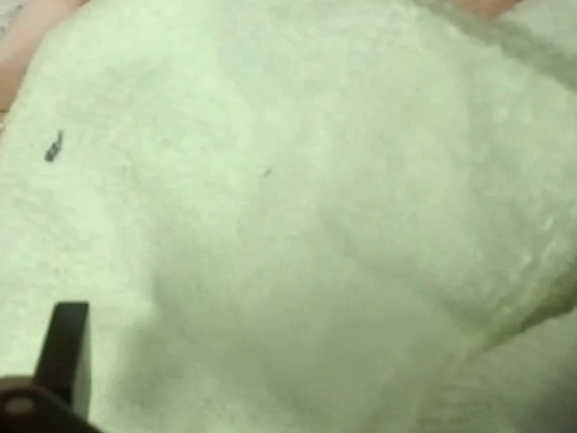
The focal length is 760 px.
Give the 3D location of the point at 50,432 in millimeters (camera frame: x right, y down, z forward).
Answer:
(-34, 31, 104)

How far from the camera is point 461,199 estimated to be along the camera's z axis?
146 mm

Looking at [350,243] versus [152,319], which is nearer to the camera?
[350,243]

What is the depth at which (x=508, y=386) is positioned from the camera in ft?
0.45

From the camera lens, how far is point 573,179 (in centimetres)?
13.5

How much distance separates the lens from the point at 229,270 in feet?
0.56

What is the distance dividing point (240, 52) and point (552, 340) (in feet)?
0.29

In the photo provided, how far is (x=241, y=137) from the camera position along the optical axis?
172 millimetres

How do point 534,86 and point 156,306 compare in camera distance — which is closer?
point 534,86

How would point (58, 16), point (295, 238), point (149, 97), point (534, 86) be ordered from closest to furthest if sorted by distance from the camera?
1. point (534, 86)
2. point (295, 238)
3. point (149, 97)
4. point (58, 16)

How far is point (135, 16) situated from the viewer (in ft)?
0.61

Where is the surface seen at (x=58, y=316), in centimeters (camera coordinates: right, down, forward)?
(-4.4, 1.9, 14.1)

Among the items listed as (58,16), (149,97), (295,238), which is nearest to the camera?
(295,238)

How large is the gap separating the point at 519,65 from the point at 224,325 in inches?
3.10

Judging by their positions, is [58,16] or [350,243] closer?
[350,243]

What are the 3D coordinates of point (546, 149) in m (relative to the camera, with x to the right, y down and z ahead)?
(0.042, -0.011, 0.137)

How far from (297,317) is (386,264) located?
2.2 centimetres

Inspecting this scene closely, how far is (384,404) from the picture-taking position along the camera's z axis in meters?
0.15

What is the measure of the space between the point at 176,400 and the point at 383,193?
0.220 feet

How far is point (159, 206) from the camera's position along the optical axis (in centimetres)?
17.9

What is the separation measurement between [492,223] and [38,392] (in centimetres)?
8.4

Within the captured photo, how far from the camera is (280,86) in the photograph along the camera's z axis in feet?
0.55

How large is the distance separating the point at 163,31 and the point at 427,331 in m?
0.09
